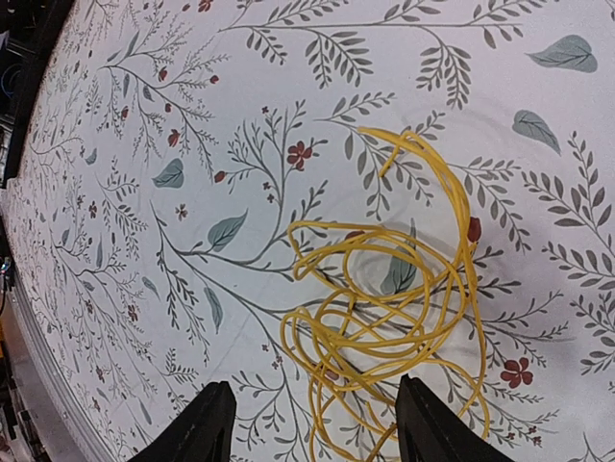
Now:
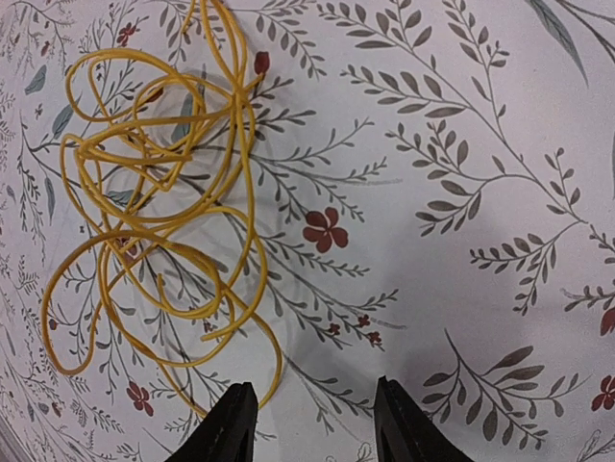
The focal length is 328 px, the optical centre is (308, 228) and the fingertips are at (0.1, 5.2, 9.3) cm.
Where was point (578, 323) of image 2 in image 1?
out of view
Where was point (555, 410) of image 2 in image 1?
out of view
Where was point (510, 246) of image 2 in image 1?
out of view
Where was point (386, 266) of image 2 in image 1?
[556, 395]
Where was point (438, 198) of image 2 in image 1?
[597, 349]
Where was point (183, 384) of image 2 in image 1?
out of view
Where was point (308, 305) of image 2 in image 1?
[495, 421]
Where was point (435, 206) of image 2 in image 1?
[594, 355]
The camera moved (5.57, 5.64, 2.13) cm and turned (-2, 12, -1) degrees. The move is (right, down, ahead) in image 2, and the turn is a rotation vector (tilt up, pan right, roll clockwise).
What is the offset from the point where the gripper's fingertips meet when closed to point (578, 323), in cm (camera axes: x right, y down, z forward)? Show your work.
In image 1: out of view, so can't triangulate
Depth ≈ 8.1 cm
Right of the camera ≈ 9.1 cm
Down from the camera ≈ 3.2 cm
Offset = (right, down, depth) − fingertips = (9.1, 3.2, 8.1) − (0.1, 5.2, 9.3) = (9.0, -2.0, -1.2) cm
Between the fingers? no
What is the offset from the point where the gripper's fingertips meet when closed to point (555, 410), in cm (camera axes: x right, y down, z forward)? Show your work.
In image 1: out of view, so can't triangulate
Depth ≈ 8.3 cm
Right of the camera ≈ 9.0 cm
Down from the camera ≈ 6.6 cm
Offset = (right, down, depth) − fingertips = (9.0, 6.6, 8.3) − (0.1, 5.2, 9.3) = (8.9, 1.4, -1.0) cm
Between the fingers? no
